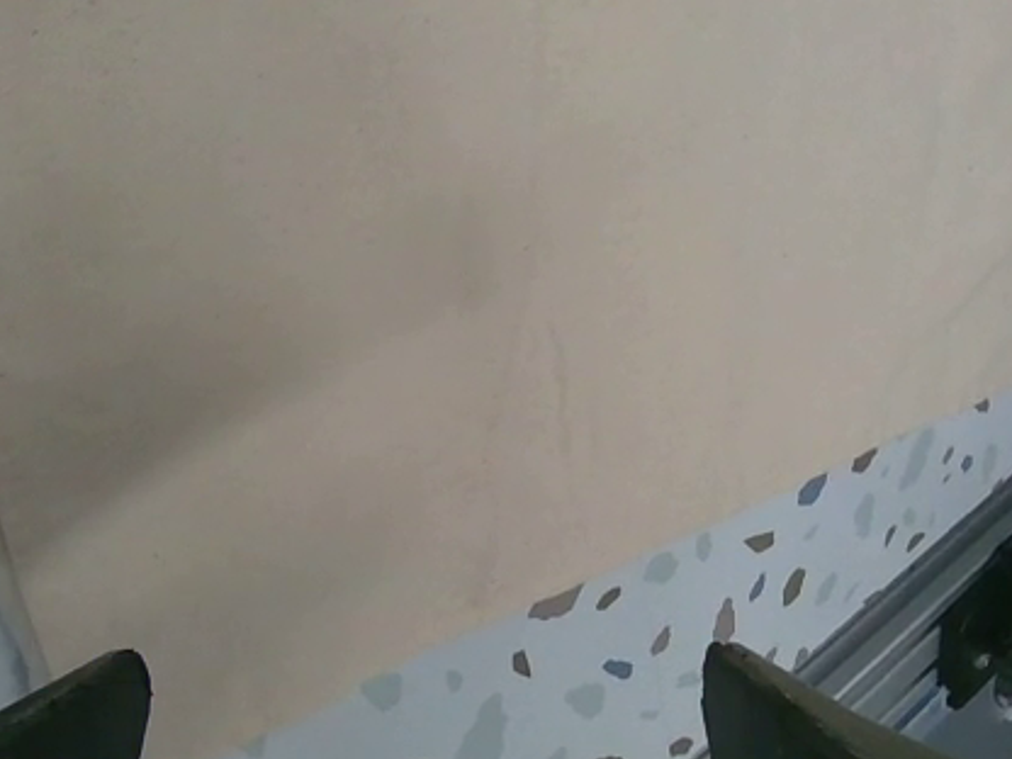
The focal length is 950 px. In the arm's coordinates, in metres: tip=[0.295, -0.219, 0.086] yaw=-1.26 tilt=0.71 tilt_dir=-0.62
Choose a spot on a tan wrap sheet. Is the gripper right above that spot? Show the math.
Tan wrap sheet: pixel (395, 263)
Going straight down, the gripper lands at: (243, 498)
Error right in the picture: about 0.039 m
Error up in the picture: about 0.045 m
Picture right, in the arm's axes = (cos(yaw), sin(yaw)) = (cos(-1.26), sin(-1.26)) = (0.306, -0.952)
Picture up, in the arm's axes = (-sin(yaw), cos(yaw)) = (0.952, 0.306)
Move = error right * picture right + error up * picture up = 0.039 * (0.306, -0.952) + 0.045 * (0.952, 0.306) = (0.055, -0.023) m
New position = tip + move = (0.295, -0.219) + (0.055, -0.023) = (0.350, -0.242) m
Length of the move = sqrt(0.055^2 + (-0.023)^2) = 0.060 m
Lined up (within 0.02 m)? 0.060 >= 0.02, so no
